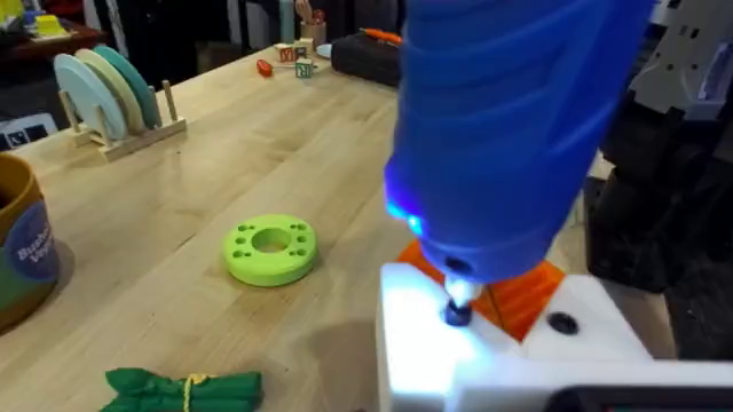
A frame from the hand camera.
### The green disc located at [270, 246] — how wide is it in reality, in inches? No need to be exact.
3 in.

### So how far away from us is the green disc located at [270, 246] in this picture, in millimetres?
415 mm.

